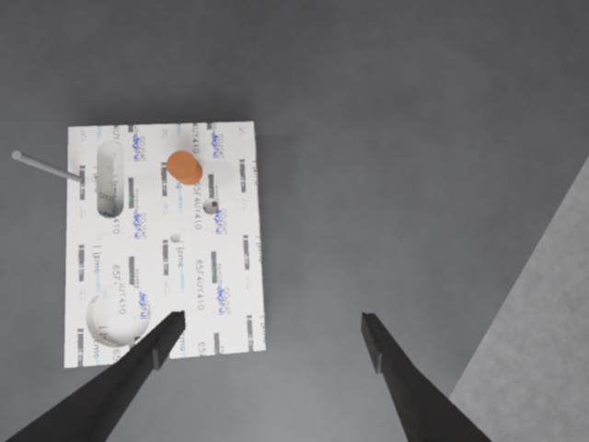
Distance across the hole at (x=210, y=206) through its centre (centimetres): 1.2 cm
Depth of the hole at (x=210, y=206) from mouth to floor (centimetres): 1.0 cm
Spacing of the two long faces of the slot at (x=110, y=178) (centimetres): 1.9 cm
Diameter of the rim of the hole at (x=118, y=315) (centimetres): 4.4 cm
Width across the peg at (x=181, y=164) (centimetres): 2.0 cm
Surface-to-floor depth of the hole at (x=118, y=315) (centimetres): 0.8 cm
